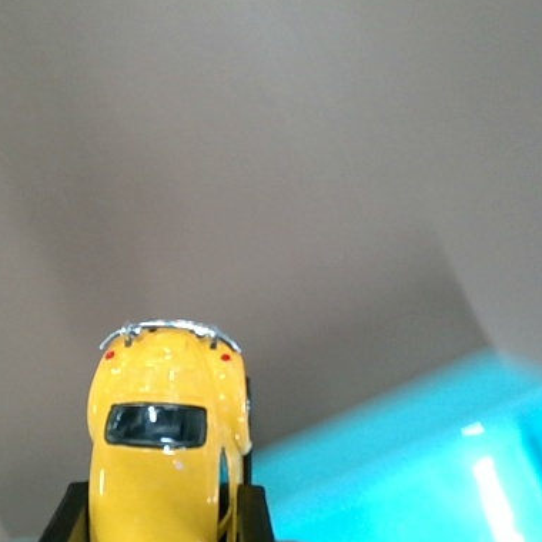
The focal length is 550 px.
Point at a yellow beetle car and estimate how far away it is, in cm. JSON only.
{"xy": [169, 407], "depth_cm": 14.0}
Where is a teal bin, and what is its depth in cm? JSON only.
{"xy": [498, 478], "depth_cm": 32.8}
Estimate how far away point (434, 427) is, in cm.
25.0
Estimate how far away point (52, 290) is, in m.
0.342
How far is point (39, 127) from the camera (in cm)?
32.7
